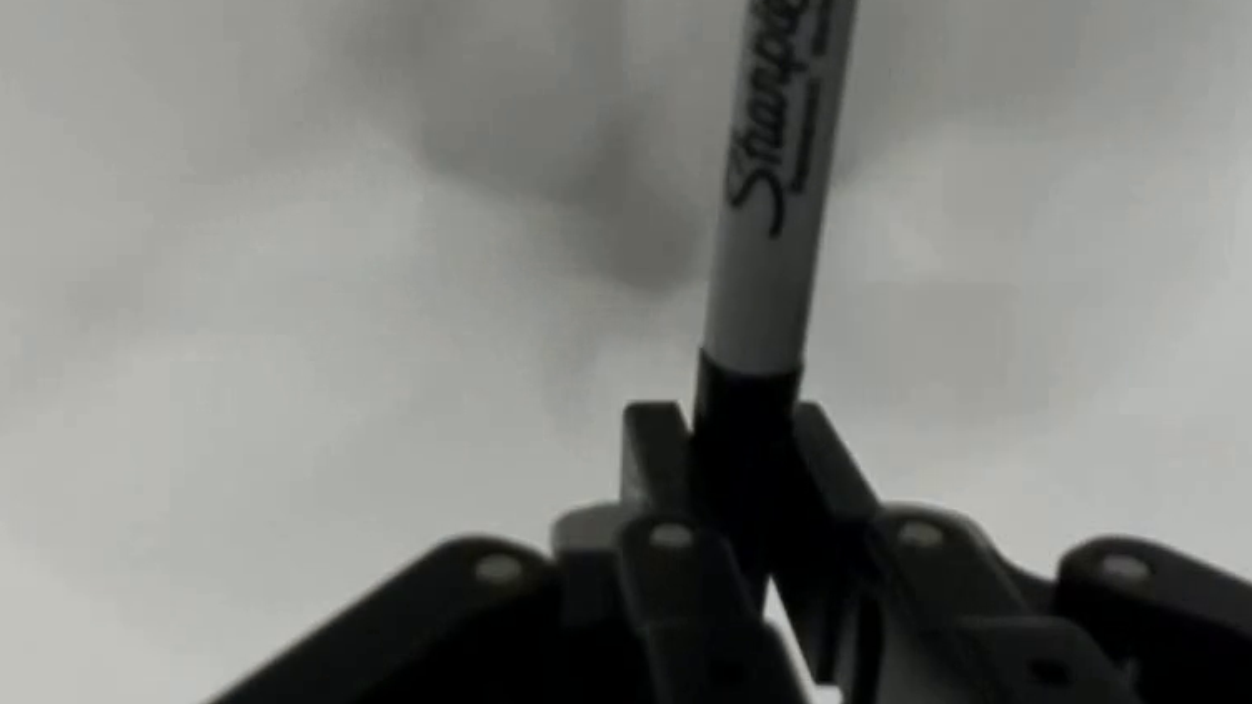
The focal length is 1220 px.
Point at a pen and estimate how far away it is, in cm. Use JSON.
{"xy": [788, 80], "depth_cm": 13.6}
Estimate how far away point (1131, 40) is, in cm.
19.5
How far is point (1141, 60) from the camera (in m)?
0.197
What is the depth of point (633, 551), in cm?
12.5
